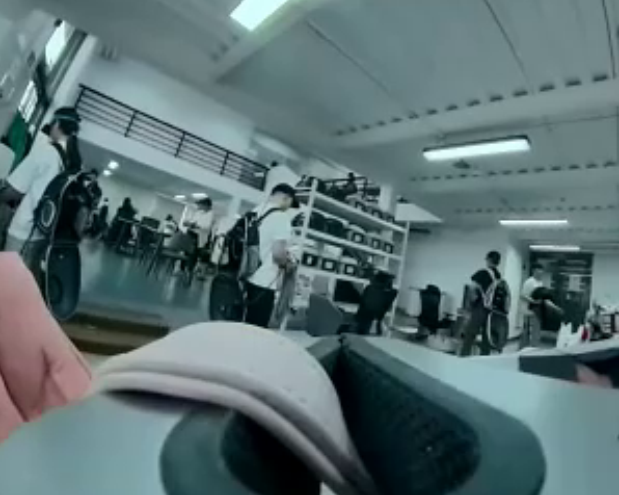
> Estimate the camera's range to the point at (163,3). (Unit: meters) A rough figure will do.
around 2.21 m
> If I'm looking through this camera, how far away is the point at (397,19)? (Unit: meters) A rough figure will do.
around 1.96 m
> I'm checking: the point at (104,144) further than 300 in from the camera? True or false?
false
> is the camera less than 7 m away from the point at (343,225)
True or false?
true
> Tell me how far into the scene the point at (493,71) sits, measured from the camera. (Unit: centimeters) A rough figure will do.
around 223 cm
